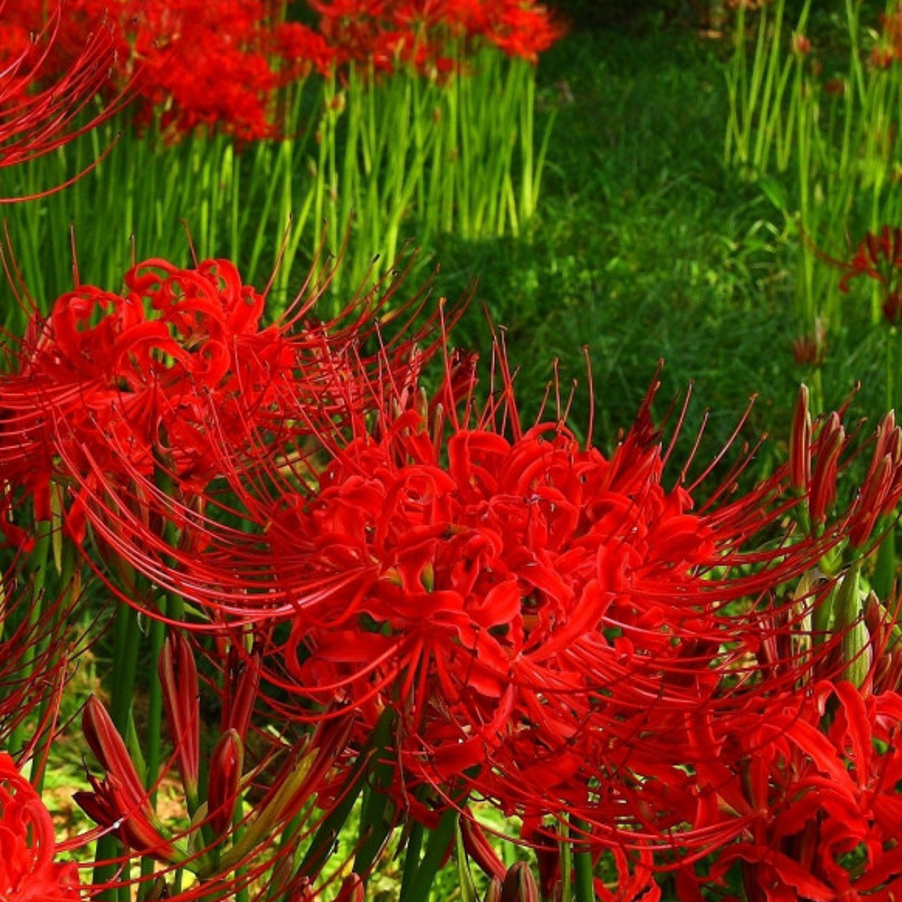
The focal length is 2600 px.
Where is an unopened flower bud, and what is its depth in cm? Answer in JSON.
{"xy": [182, 704], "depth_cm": 76.0}
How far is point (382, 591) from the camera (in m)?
0.712
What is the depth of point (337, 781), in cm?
74.9
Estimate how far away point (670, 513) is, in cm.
74.9
